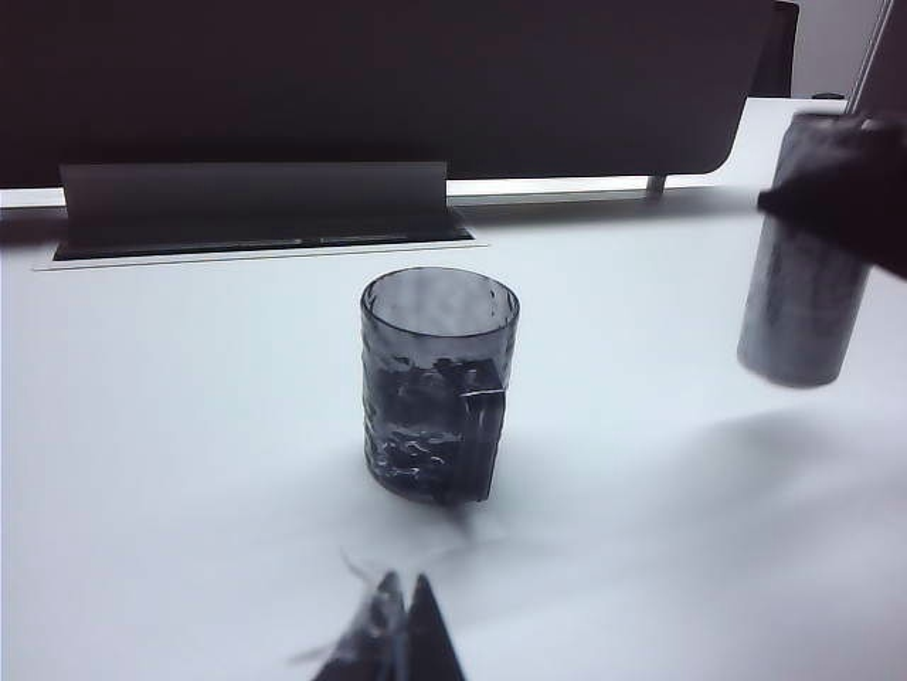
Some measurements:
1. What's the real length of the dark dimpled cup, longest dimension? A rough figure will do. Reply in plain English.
About 0.12 meters, I think.
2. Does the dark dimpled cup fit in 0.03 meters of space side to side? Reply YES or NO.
NO.
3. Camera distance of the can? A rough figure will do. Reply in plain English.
Somewhere near 0.34 meters.
